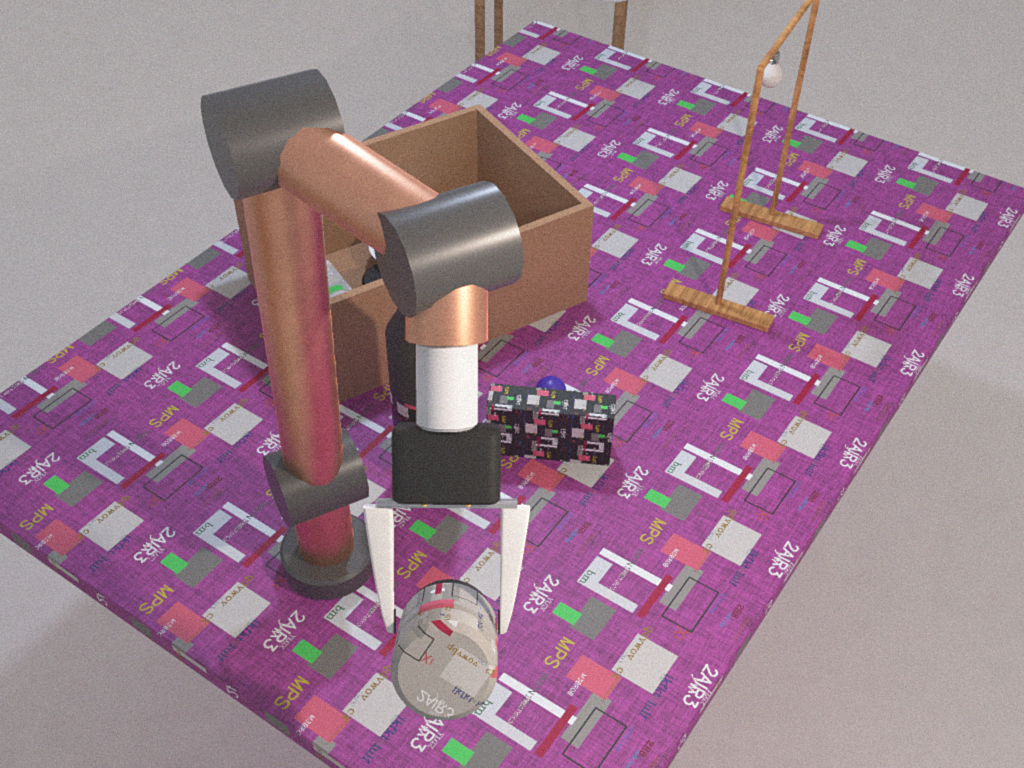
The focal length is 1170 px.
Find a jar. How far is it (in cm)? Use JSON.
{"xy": [446, 651], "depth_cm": 88.8}
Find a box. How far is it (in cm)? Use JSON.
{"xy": [553, 423], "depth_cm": 143.1}
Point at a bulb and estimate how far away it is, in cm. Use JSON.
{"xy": [773, 73], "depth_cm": 147.3}
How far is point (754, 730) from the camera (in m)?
2.08
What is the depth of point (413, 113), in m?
2.05
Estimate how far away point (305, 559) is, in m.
1.32
